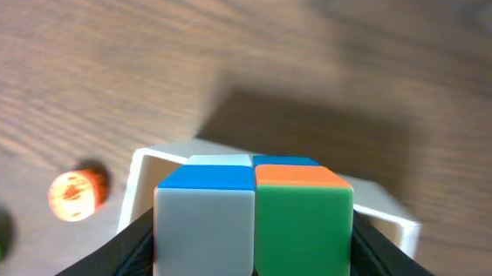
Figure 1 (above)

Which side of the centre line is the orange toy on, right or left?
left
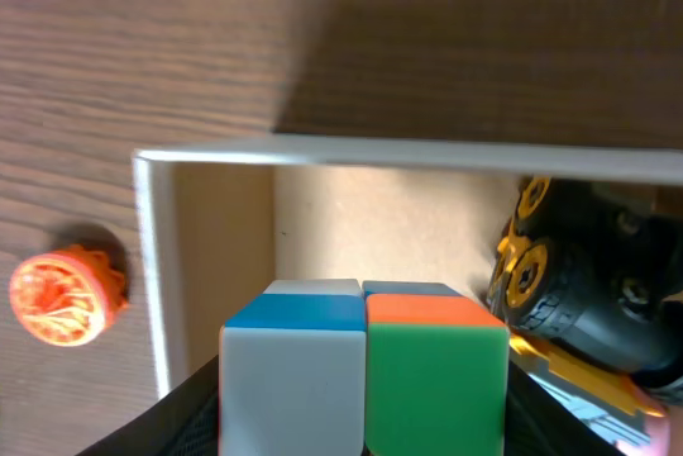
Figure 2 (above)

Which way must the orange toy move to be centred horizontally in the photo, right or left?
right
